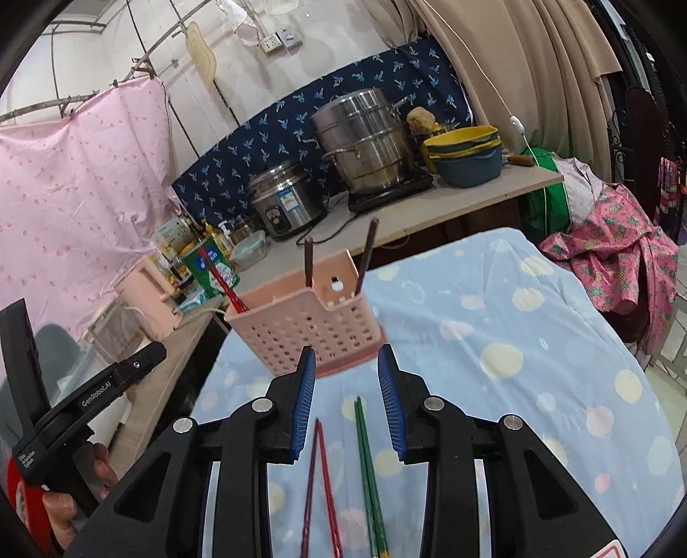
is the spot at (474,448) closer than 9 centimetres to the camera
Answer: Yes
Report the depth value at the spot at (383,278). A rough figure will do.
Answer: Approximately 52 centimetres
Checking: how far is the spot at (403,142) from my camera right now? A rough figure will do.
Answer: Approximately 73 centimetres
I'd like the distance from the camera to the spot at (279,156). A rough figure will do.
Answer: Approximately 104 centimetres
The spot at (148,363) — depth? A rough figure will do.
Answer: Approximately 16 centimetres
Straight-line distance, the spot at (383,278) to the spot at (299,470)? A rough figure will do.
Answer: Approximately 37 centimetres
